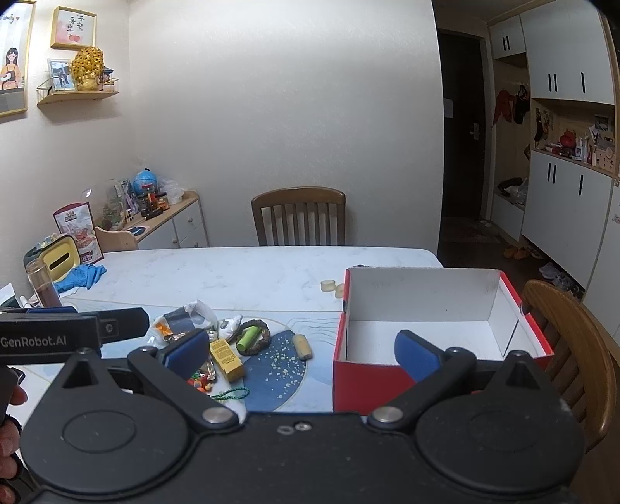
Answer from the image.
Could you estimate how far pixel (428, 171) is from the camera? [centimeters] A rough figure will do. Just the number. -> 131
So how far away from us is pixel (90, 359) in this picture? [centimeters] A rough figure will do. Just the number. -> 7
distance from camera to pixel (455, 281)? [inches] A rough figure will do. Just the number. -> 18
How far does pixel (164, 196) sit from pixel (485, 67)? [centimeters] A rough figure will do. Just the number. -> 323
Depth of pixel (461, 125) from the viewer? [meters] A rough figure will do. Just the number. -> 2.46
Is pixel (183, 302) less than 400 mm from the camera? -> no
